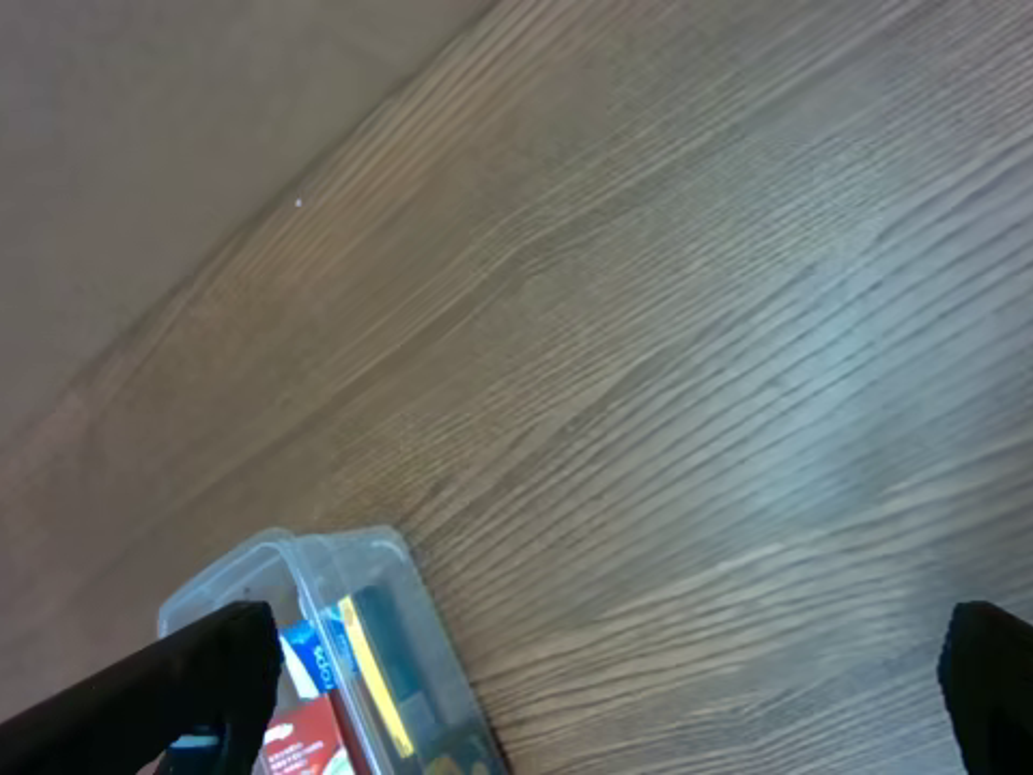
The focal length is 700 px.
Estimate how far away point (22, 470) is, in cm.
67.2
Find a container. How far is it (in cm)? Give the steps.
Position in the image: (336, 578)
Opposite edges: (232, 551), (491, 737)
Size in pixels = √((491 − 232)² + (737 − 551)²) = 319 px
True size ≈ 19.6 cm
Depth = focal length × true size / size in pixels = 700 × 19.6 / 319 = 43.0 cm
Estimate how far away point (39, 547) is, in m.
0.66
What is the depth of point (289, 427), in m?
0.52
